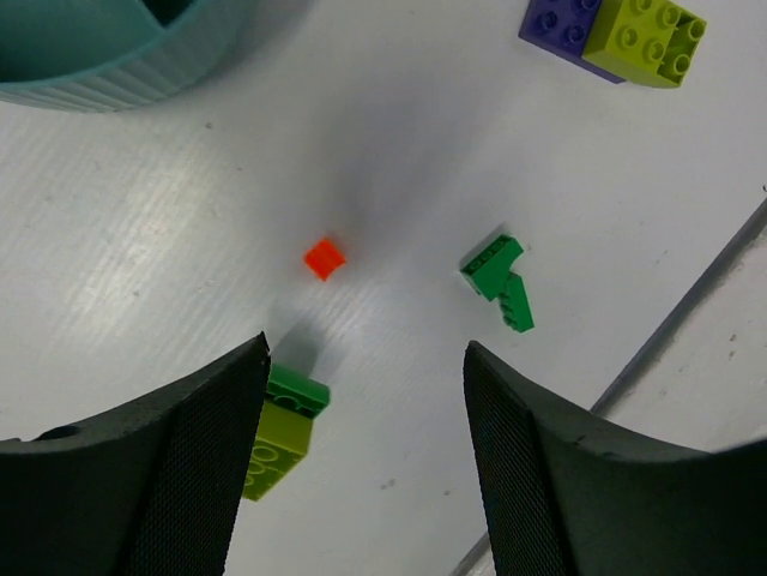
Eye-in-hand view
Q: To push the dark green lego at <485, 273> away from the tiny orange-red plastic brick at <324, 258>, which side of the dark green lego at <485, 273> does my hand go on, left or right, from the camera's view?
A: Left.
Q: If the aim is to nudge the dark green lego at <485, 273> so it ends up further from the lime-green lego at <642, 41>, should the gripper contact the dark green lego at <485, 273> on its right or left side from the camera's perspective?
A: Right.
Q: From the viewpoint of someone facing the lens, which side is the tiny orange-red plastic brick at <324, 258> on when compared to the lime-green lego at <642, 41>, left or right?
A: Right.
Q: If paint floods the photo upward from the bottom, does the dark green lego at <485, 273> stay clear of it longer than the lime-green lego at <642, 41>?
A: No.
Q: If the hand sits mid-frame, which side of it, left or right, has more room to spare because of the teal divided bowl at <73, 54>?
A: Right.
